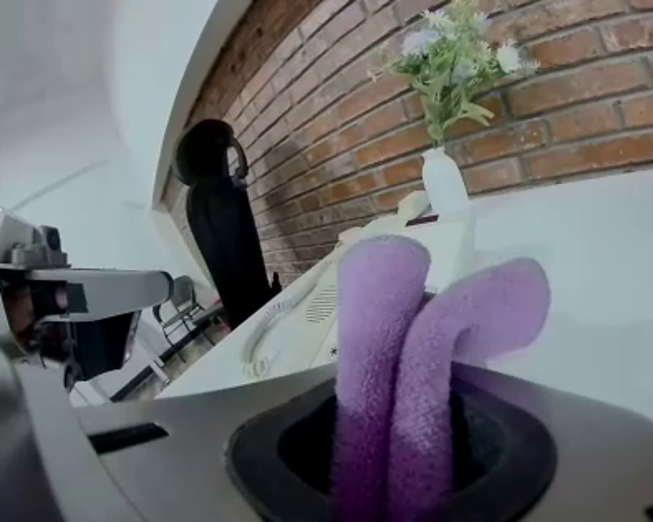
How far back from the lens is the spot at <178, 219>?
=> I'd estimate 248.9 cm.
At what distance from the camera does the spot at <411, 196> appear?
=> Estimated at 47.3 cm.
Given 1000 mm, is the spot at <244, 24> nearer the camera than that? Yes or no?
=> Yes.
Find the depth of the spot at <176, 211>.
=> It's roughly 235.4 cm from the lens.
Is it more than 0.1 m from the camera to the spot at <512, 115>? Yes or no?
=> Yes.
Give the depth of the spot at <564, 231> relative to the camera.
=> The depth is 20.0 cm.
